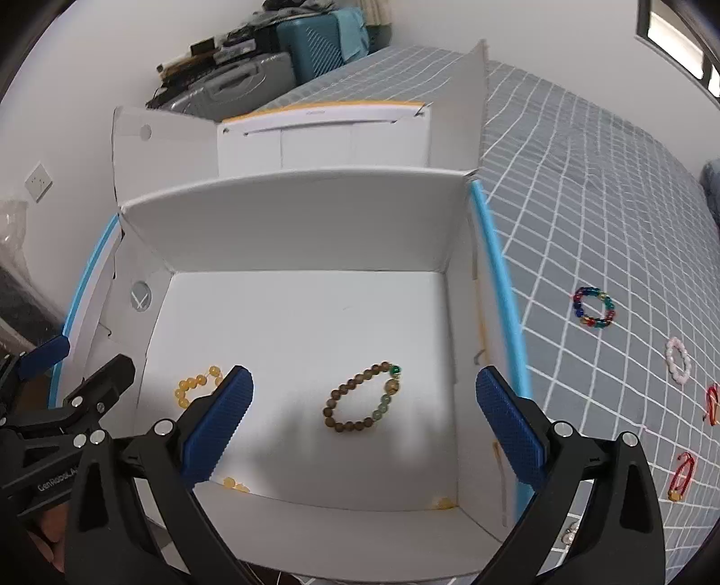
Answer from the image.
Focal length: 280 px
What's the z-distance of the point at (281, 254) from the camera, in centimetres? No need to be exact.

~26 cm

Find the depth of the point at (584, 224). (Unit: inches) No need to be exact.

~13 in

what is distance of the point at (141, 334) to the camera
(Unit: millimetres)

~231 mm

